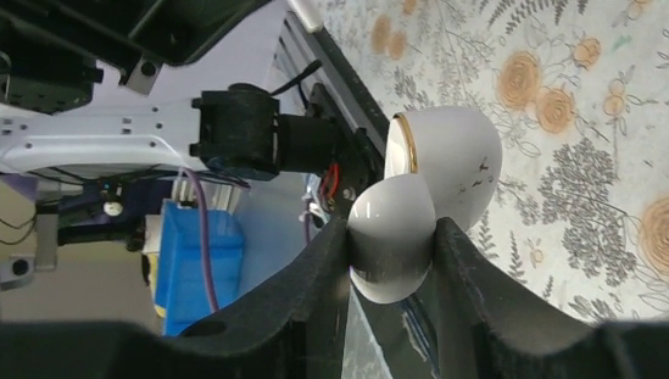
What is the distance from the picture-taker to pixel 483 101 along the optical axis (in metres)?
0.374

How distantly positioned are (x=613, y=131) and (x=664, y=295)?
0.089 m

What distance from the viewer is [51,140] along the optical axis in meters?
0.509

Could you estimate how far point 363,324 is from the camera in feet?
1.686

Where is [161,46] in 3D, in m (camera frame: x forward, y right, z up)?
(0.216, -0.068, 0.057)

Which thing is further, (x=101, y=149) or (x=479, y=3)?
(x=101, y=149)

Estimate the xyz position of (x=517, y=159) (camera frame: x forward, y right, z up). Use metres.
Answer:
(0.339, 0.122, 0.020)

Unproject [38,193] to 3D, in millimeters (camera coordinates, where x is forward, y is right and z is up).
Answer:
(856, -447, -4)

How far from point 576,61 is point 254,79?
640 mm

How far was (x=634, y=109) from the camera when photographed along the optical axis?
0.260 meters

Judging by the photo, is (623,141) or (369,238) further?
(623,141)

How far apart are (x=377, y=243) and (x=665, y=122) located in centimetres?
19.9

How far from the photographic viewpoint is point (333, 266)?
10.4 cm

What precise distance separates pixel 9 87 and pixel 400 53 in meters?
0.307

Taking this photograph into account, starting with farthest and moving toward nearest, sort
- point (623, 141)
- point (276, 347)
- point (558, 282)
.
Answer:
point (558, 282), point (623, 141), point (276, 347)

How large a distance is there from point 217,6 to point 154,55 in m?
0.045

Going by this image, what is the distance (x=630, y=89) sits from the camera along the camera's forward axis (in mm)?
262

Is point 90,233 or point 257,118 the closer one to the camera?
point 257,118

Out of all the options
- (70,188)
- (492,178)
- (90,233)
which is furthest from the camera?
(90,233)

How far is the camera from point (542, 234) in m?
0.316

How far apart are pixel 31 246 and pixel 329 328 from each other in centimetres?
96.1

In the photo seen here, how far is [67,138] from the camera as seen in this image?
50.9 cm

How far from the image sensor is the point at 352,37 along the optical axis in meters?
0.587
